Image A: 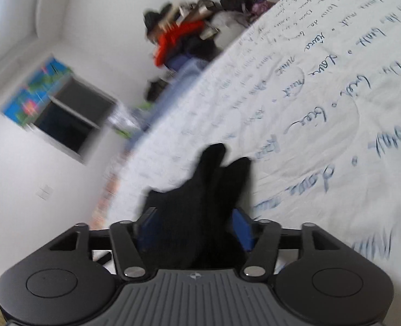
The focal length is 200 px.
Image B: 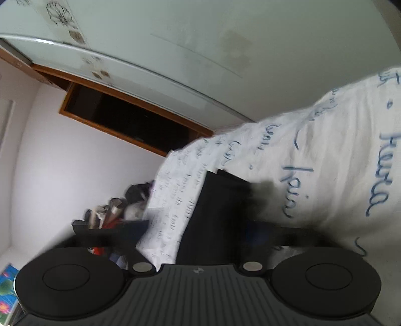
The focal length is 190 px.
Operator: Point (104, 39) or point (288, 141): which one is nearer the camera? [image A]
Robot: point (288, 141)
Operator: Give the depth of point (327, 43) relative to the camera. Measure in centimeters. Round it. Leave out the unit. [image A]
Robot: 20
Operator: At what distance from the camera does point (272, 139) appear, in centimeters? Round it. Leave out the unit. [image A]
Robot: 22
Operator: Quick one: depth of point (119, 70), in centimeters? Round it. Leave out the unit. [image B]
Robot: 83
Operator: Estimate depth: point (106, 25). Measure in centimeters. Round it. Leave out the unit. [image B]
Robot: 40
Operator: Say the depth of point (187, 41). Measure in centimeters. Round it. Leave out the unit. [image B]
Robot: 41
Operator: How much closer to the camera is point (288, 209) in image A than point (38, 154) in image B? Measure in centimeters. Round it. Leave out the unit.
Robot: 196
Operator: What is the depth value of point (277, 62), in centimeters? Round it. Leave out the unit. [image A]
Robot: 30
